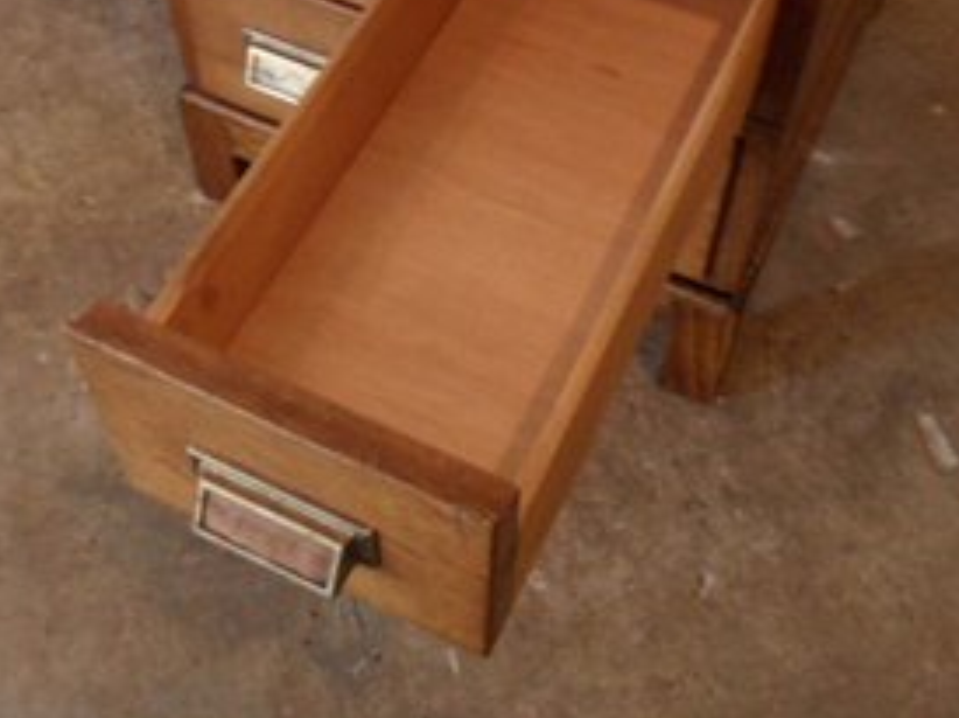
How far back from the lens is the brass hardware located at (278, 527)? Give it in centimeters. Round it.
Roughly 63 cm.
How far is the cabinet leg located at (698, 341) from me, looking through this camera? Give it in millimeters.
Looks like 945 mm.
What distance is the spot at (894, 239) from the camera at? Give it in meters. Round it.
1.08 m, roughly.
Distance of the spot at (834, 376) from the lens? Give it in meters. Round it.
That's 1.01 m.
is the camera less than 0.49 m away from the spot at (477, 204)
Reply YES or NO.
NO
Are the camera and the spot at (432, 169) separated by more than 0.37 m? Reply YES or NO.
YES
